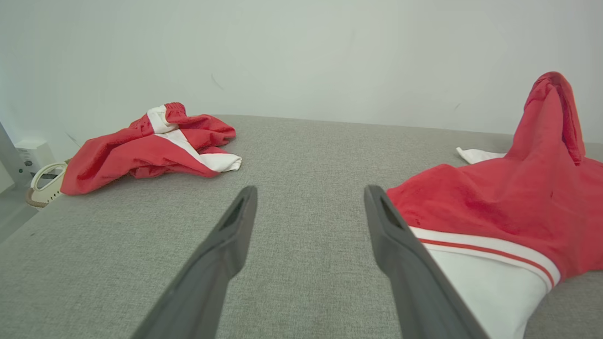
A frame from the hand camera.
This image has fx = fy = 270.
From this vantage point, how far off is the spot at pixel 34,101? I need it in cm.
About 70.4 cm
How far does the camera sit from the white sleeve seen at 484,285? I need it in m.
About 0.181 m
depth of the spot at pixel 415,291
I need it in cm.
About 6.5 cm
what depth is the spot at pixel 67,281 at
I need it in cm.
About 21.2 cm
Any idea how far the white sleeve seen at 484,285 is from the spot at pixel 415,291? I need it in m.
About 0.159 m
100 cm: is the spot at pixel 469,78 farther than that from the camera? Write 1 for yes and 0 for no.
0
